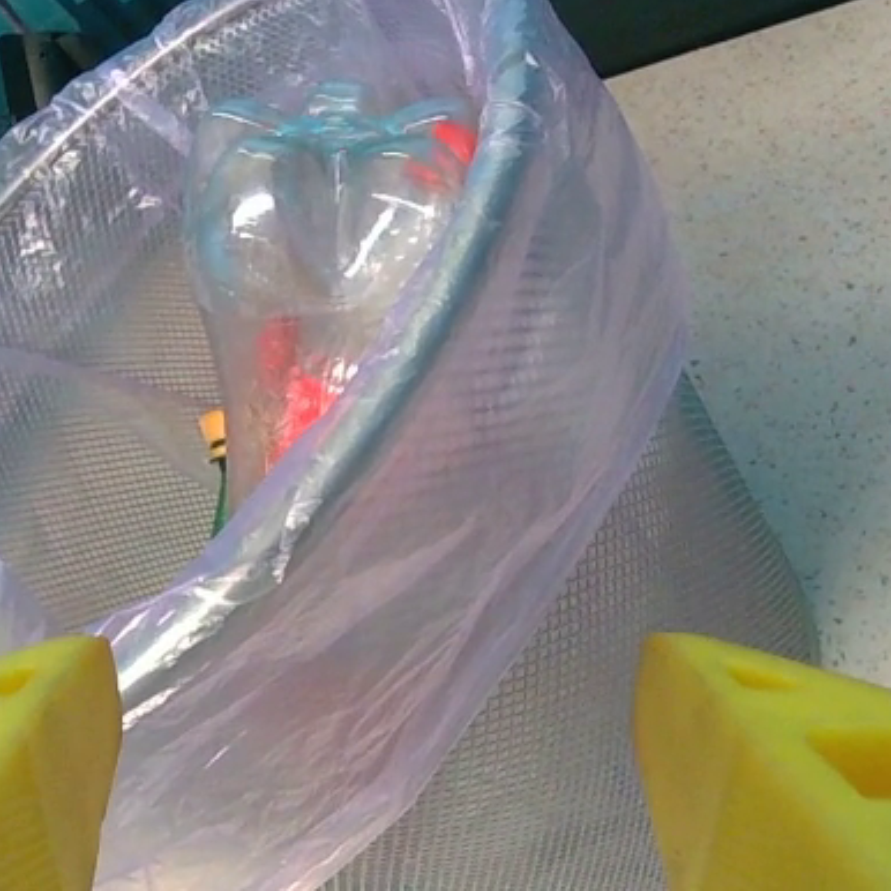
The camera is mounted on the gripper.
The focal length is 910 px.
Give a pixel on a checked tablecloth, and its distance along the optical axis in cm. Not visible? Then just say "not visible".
not visible

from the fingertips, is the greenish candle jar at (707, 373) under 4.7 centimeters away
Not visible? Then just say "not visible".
not visible

Find the bin. Give the pixel, then the depth in cm. Not visible? Then just say "not visible".
(545, 545), 17 centimeters

